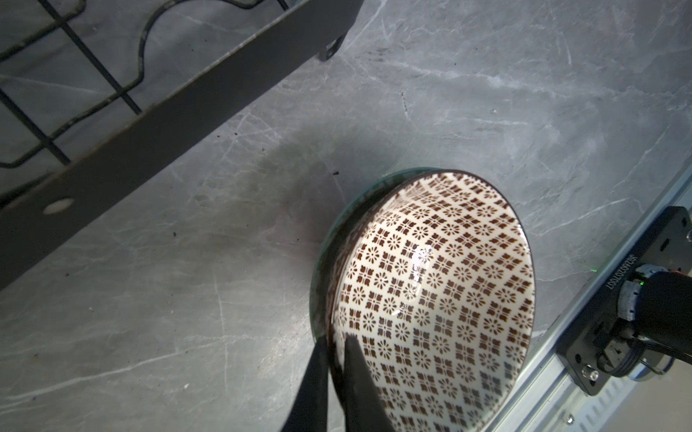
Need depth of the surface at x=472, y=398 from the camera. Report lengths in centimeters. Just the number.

12.1

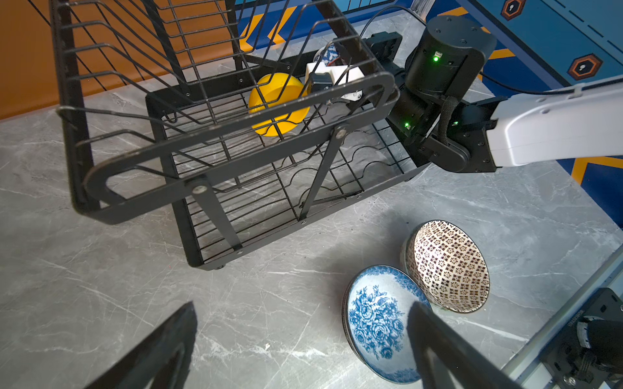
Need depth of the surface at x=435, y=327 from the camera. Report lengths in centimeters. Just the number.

8.0

